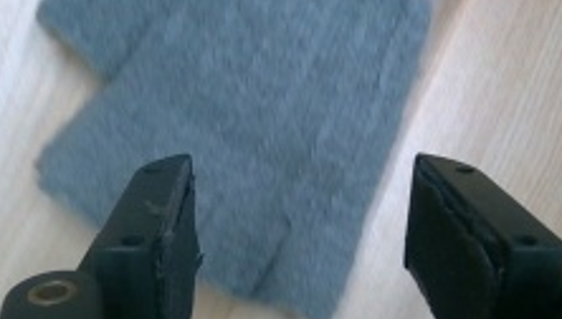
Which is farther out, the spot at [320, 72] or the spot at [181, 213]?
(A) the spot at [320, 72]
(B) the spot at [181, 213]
A
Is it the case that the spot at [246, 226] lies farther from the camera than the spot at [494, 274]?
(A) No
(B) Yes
B
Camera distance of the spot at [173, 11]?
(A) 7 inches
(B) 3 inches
A
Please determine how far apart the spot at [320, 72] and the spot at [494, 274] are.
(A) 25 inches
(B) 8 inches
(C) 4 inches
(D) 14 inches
C
